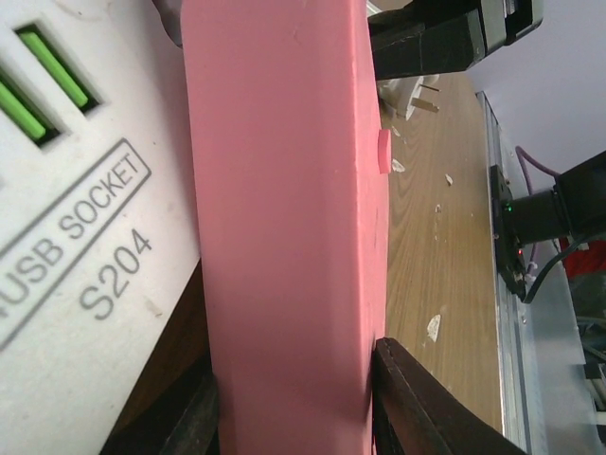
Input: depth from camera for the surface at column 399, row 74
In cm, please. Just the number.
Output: 13.3
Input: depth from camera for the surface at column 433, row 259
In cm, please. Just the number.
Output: 28.4
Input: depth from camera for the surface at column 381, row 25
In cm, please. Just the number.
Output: 12.5
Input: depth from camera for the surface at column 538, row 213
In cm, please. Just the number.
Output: 45.9
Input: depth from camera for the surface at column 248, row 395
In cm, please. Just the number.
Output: 6.5
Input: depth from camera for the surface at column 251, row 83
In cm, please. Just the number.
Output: 7.1
